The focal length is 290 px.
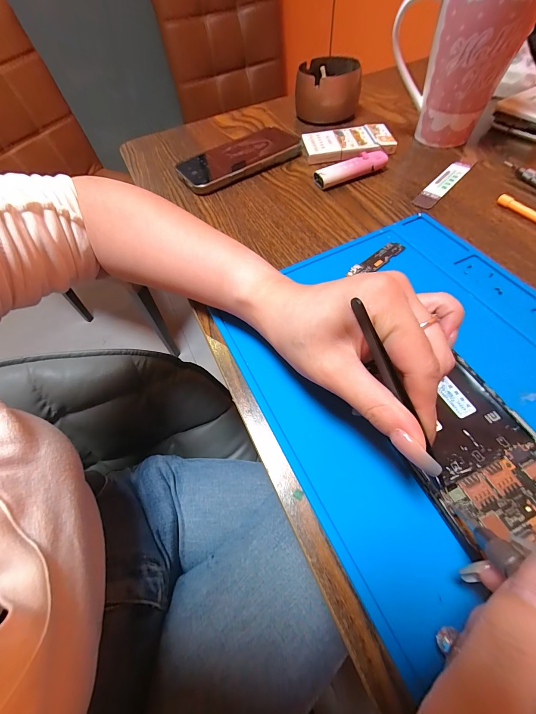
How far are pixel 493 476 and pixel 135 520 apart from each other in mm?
334

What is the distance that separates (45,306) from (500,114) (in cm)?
150.8

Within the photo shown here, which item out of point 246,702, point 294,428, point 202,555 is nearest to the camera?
point 294,428

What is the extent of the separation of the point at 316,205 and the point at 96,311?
1.278 metres

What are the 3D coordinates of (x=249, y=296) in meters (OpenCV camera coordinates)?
(-0.012, -0.038, 0.183)

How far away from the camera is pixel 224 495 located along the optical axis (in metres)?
0.372

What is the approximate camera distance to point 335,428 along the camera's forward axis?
0.182 meters

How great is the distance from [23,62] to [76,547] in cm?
119.1

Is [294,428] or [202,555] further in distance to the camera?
[202,555]

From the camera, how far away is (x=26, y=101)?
2.639 feet

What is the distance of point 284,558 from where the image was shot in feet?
0.851

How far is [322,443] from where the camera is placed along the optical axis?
177 millimetres

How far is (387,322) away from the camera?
0.126 meters

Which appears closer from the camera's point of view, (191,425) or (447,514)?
(447,514)

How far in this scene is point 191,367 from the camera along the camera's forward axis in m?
0.508

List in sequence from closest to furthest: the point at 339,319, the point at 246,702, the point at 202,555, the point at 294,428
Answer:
the point at 339,319
the point at 294,428
the point at 246,702
the point at 202,555

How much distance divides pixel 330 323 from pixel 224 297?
8.6 cm

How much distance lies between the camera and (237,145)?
36.7cm

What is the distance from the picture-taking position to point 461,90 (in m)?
0.301

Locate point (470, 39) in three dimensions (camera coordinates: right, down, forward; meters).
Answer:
(0.187, -0.294, 0.269)

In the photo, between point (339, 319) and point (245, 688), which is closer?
point (339, 319)

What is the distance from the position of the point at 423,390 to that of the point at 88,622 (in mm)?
246

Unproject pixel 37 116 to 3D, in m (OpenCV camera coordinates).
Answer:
(-0.664, -0.693, 0.837)
